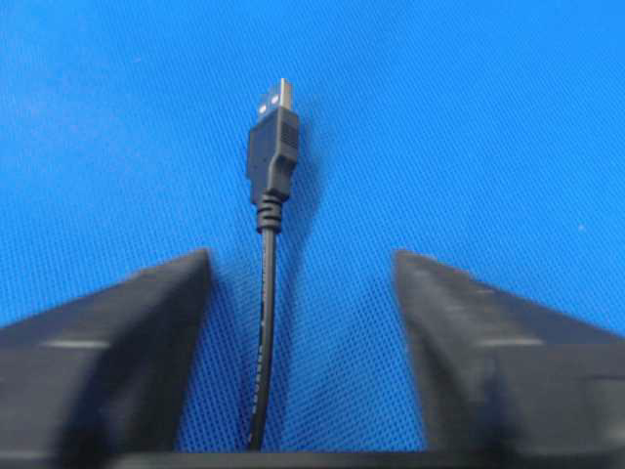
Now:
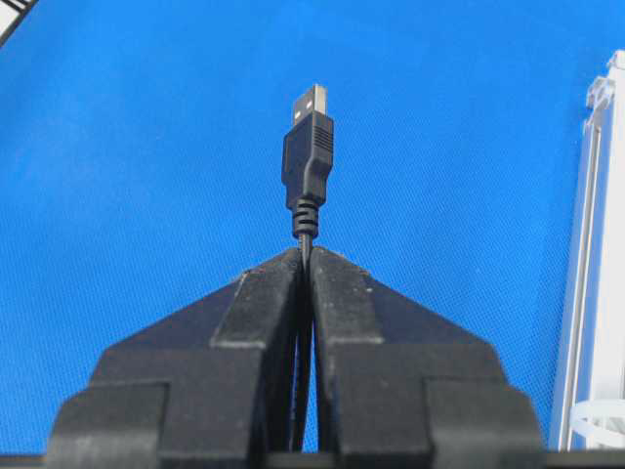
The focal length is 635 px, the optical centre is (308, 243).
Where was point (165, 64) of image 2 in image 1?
out of view
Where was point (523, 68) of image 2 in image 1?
out of view
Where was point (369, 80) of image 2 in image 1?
out of view
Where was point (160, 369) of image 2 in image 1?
on the gripper
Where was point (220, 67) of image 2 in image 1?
out of view
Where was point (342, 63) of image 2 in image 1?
out of view
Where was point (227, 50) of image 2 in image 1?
out of view
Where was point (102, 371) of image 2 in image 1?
on the gripper
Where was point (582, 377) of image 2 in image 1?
out of view
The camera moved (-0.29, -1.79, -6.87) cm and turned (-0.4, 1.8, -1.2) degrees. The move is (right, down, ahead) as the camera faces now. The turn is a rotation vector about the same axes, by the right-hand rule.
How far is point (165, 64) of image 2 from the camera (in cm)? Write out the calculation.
Same point in image 1: out of view, so can't triangulate
Depth by eye ≈ 30.4 cm
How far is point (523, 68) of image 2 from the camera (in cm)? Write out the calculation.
Same point in image 1: out of view, so can't triangulate
Depth by eye ≈ 30.4 cm
